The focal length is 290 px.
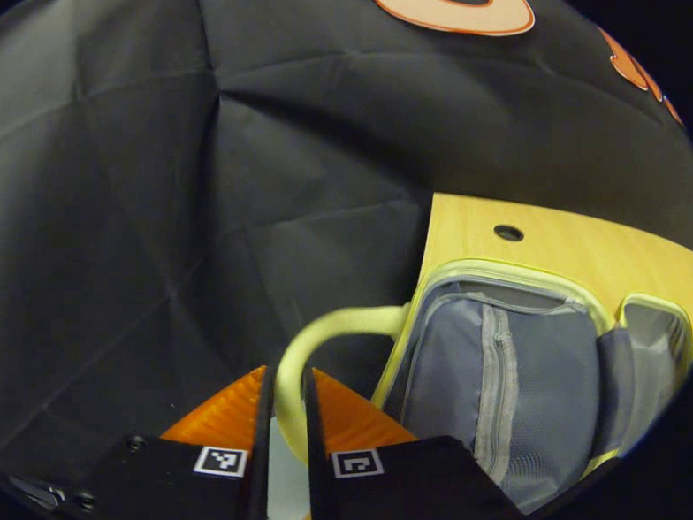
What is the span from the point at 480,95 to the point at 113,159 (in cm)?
60.1

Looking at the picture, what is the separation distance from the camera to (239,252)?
0.54 metres

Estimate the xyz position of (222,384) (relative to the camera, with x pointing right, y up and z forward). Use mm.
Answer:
(-284, -344, 571)

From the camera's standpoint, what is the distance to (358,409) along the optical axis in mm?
96

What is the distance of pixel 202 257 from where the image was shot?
0.50 metres

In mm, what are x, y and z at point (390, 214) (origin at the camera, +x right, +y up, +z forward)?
(93, 105, 574)

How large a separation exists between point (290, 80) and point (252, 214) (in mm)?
303

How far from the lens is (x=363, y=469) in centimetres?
5.6

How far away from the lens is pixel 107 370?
333 mm

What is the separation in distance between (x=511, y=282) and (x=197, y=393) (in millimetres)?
644

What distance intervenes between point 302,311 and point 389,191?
14.00 inches

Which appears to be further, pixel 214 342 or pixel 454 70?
pixel 214 342

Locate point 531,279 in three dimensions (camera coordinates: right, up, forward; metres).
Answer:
(0.186, -0.022, 0.237)

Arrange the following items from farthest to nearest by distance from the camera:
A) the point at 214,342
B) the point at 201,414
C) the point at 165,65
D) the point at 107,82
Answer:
the point at 214,342, the point at 165,65, the point at 107,82, the point at 201,414

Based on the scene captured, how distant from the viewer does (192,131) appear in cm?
41.1

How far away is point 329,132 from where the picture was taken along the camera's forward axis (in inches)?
18.31

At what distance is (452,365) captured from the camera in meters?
0.22

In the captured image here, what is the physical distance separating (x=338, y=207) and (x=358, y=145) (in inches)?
5.83

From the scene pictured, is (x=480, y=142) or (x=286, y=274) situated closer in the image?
(x=480, y=142)

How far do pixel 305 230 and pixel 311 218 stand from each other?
0.098ft

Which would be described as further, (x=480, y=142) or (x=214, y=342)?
(x=214, y=342)

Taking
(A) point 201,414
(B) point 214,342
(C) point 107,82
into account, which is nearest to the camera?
(A) point 201,414

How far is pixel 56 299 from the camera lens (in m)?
0.26
